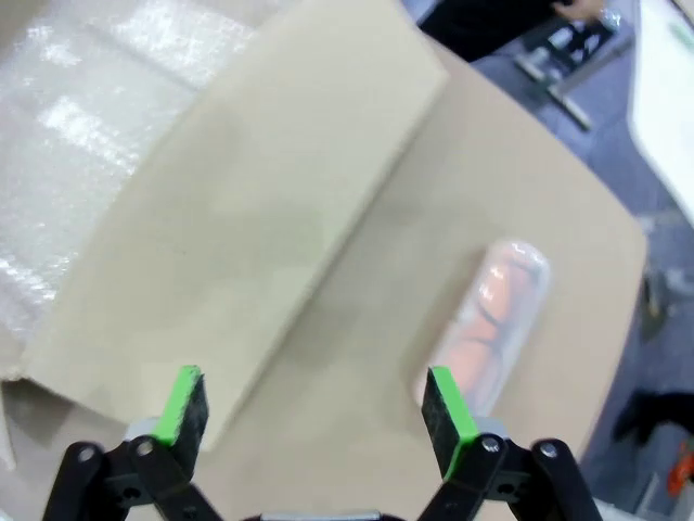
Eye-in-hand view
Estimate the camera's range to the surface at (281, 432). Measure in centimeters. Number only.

26.7

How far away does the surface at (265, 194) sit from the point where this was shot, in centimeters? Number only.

21.4

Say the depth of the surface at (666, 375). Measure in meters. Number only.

1.410

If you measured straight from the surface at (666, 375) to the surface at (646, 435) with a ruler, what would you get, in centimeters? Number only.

31.0

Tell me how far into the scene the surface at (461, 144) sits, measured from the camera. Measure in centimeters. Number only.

32.4

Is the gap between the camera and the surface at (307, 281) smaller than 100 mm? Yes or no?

no

